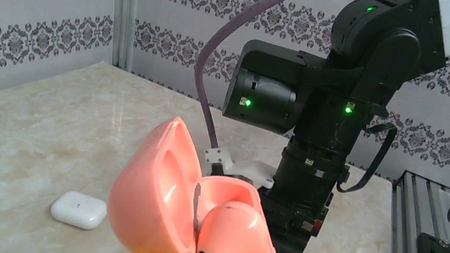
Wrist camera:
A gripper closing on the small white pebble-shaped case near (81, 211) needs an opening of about 4.0 cm.
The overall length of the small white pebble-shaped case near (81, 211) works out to 6.0 cm.
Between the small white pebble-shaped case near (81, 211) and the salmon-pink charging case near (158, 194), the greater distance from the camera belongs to the small white pebble-shaped case.
